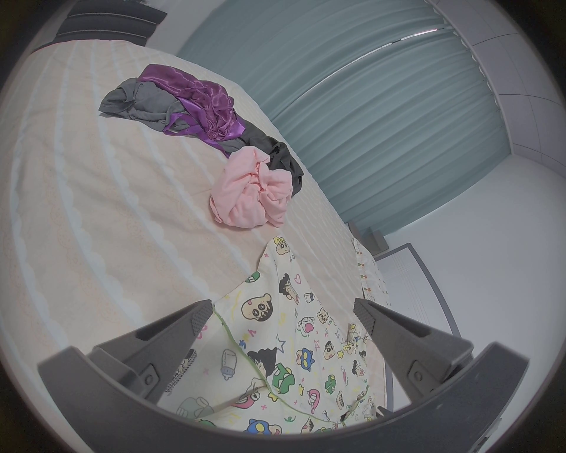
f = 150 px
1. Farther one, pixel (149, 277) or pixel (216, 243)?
pixel (216, 243)
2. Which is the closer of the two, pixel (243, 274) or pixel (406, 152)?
pixel (243, 274)
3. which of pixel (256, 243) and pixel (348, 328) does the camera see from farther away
pixel (348, 328)
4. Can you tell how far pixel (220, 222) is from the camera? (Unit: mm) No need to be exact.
228
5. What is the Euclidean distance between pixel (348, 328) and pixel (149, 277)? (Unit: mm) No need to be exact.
531
